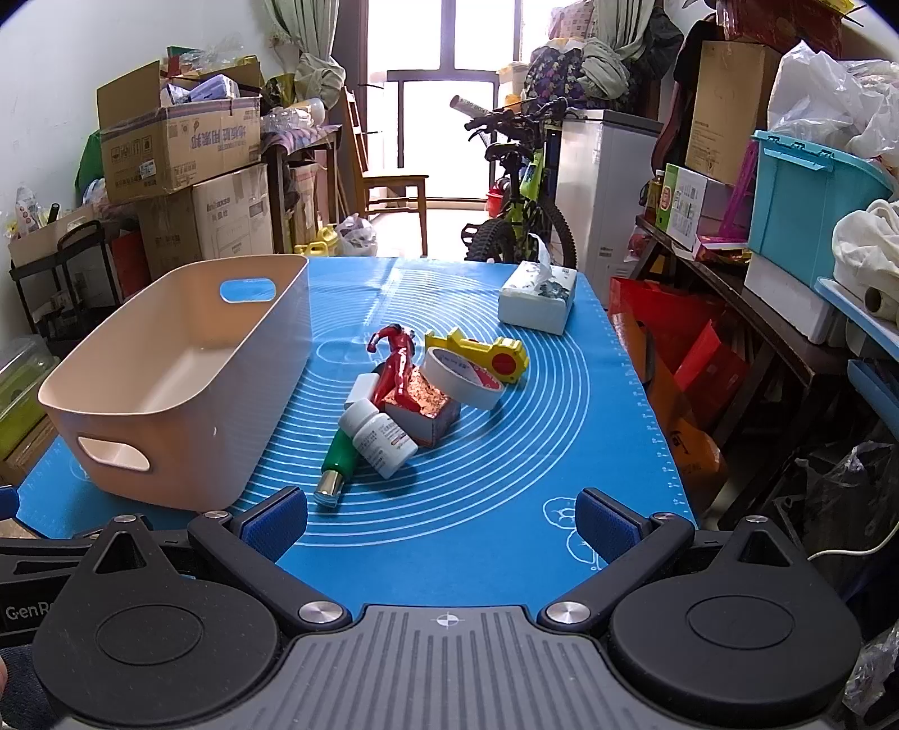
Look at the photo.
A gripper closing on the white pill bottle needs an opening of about 3.6 centimetres.
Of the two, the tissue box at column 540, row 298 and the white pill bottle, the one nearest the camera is the white pill bottle.
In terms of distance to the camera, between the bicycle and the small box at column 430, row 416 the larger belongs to the bicycle.
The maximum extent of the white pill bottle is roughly 6.0 centimetres.
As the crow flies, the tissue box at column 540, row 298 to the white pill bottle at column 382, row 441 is 30.3 centimetres.
